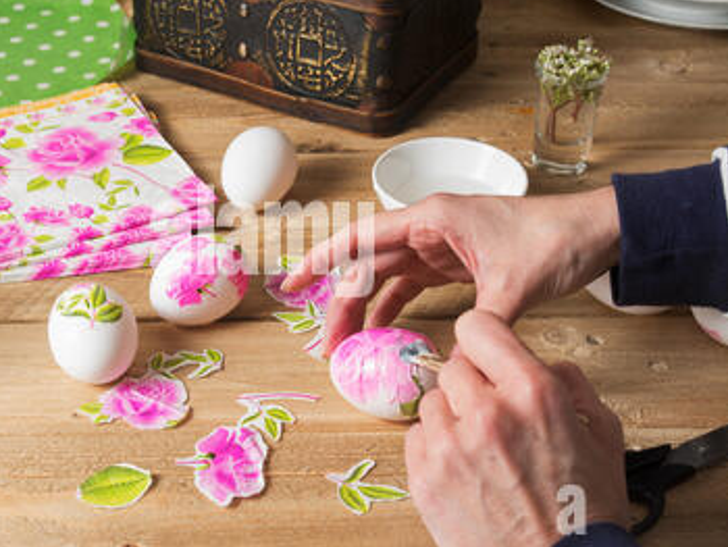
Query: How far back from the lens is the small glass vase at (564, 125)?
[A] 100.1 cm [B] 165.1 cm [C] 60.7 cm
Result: A
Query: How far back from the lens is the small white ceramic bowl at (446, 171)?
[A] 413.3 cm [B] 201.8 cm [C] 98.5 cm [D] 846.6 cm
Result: C
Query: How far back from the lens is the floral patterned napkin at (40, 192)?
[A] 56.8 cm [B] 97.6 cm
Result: B
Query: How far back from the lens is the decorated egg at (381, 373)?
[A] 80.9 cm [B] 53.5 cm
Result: A
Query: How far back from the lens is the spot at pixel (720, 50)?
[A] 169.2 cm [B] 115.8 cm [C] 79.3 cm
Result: B
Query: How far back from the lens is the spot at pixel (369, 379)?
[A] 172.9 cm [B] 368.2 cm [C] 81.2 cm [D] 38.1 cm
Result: C
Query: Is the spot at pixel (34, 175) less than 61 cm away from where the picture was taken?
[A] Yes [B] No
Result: B
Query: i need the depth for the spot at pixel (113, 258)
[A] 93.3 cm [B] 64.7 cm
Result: A
